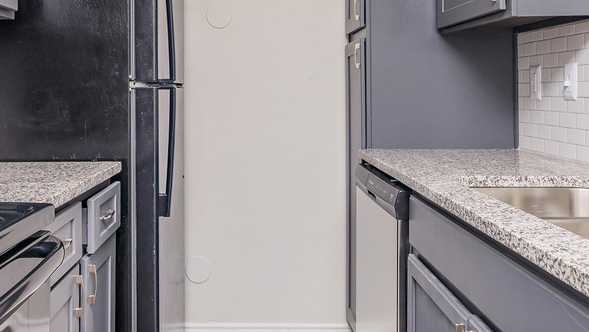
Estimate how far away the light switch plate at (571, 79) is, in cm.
205.1
